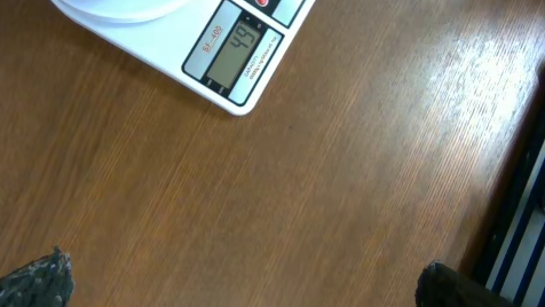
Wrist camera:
Work out how far point column 142, row 156 is from the camera's viewpoint. Answer in centimeters.
Answer: It's roughly 28.8 cm from the lens.
What depth does the camera see point column 402, row 241 at? Answer in centimeters.
Answer: Depth: 31.5 cm.
i need the depth for point column 211, row 171
Answer in centimeters.
Answer: The camera is 29.5 cm from point column 211, row 171.
